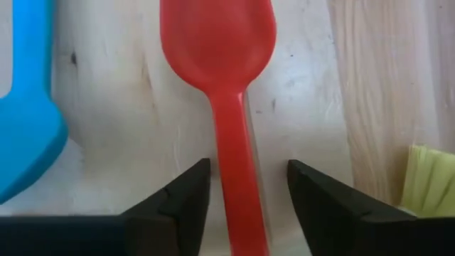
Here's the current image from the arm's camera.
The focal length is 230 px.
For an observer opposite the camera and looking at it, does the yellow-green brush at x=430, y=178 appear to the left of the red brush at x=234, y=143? yes
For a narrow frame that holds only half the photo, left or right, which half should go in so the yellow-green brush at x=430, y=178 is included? right
